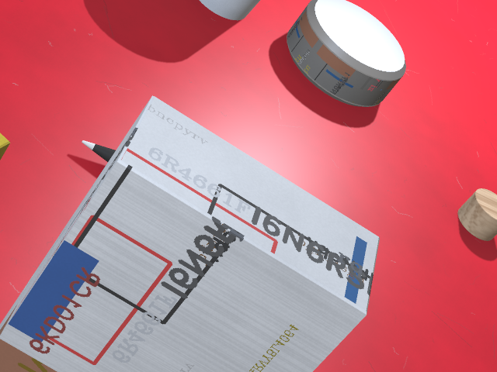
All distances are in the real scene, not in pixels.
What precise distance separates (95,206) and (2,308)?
190mm

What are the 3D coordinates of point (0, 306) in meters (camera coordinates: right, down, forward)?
(-0.112, 0.055, 0.536)

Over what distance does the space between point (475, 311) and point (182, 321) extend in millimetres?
396

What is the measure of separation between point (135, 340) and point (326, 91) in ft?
1.51

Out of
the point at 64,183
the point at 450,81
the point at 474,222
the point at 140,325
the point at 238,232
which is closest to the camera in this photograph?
the point at 238,232

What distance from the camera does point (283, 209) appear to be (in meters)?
0.38

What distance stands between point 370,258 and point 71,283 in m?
0.10

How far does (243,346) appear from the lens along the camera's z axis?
38.4 centimetres

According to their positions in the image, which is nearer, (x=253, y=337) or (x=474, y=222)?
(x=253, y=337)

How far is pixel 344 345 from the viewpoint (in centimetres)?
64.9

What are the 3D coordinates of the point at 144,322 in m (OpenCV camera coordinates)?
(-0.034, 0.045, 0.387)

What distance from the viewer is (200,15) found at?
2.670 feet

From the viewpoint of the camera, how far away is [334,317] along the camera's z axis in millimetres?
370

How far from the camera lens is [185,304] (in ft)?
1.24

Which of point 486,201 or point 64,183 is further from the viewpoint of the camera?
point 486,201

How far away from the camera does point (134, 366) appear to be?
1.307 feet

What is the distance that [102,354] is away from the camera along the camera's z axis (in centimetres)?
39.8
